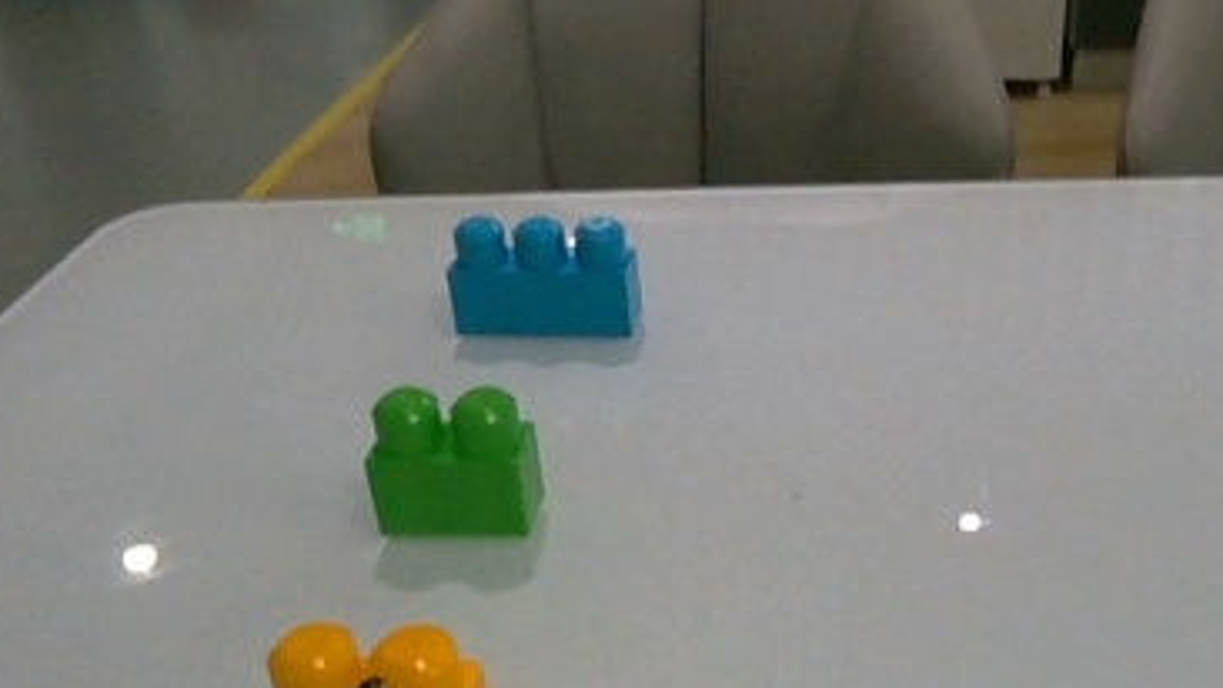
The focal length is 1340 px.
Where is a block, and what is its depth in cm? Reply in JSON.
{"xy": [536, 285], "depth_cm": 70.5}
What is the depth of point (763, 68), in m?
1.034
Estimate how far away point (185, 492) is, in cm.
59.8
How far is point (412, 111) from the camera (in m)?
1.004
